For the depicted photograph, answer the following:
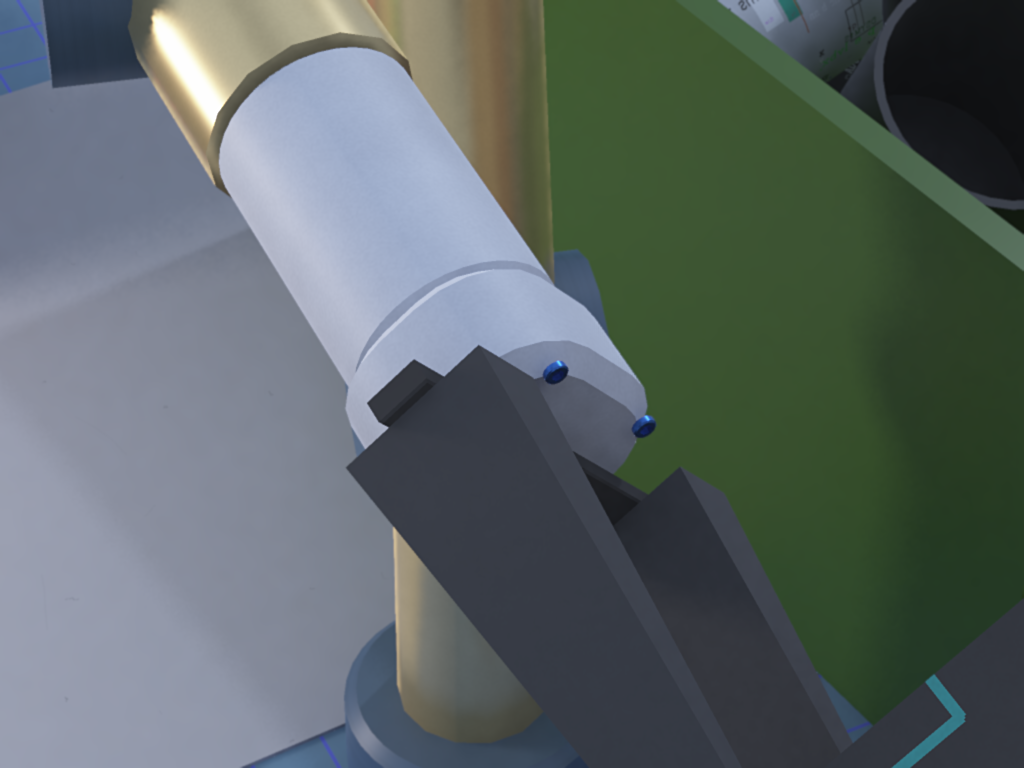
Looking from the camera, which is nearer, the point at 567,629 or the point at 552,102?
the point at 567,629

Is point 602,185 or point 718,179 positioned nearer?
point 718,179

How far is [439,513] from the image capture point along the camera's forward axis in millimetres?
510

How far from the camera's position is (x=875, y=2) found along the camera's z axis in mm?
1038

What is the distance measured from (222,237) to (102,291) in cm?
5.6

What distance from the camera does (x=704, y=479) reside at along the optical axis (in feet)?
3.258

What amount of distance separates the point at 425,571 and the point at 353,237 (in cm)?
30.4

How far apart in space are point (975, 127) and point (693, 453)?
0.163 meters

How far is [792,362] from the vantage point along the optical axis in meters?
0.915

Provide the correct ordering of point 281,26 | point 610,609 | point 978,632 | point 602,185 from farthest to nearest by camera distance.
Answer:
1. point 602,185
2. point 978,632
3. point 281,26
4. point 610,609

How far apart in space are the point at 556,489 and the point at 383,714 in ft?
1.402

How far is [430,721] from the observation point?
90.7 cm

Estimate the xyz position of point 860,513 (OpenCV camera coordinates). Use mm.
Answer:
(111, 41, 915)

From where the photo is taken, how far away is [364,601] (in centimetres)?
100.1

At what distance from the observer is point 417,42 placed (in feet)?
2.509

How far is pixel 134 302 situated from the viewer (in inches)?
44.12

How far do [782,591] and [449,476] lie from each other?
0.480 metres

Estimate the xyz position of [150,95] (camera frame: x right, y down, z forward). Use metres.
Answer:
(-0.154, -0.123, 1.222)

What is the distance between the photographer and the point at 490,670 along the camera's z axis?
2.903 ft

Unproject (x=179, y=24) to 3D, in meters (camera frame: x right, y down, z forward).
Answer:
(-0.071, -0.077, 0.615)

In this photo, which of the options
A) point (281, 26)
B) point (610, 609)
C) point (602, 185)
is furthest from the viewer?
point (602, 185)

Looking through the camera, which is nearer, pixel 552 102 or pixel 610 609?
pixel 610 609

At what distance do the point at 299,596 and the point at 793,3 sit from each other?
27.3 cm
